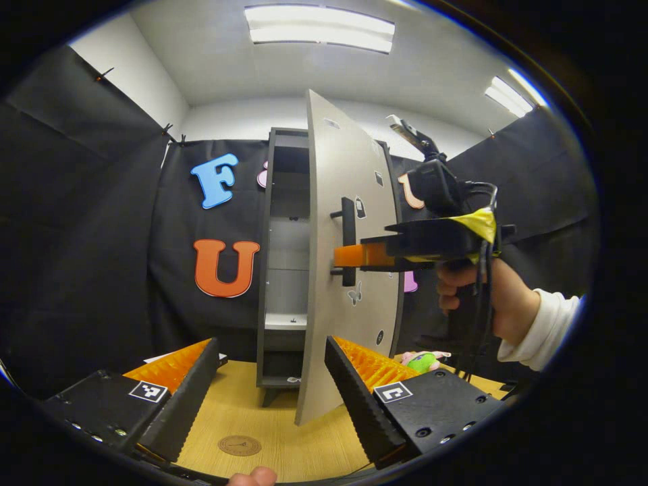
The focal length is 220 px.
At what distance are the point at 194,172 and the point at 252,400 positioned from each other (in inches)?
47.58

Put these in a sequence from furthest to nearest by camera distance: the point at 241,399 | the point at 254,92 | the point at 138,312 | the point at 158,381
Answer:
the point at 254,92 → the point at 138,312 → the point at 241,399 → the point at 158,381

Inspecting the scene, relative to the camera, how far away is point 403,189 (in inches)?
47.49

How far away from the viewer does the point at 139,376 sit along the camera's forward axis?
5.8 centimetres

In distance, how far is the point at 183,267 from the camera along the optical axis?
2.656 feet

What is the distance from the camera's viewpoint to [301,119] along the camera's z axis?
1689 mm

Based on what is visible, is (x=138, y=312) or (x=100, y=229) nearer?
(x=100, y=229)

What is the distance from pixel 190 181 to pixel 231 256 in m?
0.527

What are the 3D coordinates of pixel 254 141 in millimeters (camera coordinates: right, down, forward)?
(-388, -700, 1119)

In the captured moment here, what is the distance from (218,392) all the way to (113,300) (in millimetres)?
594

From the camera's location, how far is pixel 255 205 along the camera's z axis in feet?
3.226

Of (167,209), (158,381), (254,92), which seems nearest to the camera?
(158,381)

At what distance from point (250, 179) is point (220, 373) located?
3.405 feet

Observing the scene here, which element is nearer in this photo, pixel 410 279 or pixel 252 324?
pixel 252 324

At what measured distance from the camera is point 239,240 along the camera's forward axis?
901 mm

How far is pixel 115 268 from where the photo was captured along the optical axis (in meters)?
0.563

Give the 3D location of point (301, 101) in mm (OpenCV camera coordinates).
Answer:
(-134, -1607, 1734)

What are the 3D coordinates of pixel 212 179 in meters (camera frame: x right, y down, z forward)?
(-0.564, -0.380, 0.968)

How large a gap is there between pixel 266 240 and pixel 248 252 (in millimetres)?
433

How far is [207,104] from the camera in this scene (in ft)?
5.289

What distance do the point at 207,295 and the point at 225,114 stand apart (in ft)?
6.370

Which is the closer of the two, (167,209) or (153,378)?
(153,378)

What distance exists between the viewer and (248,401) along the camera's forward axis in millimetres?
468
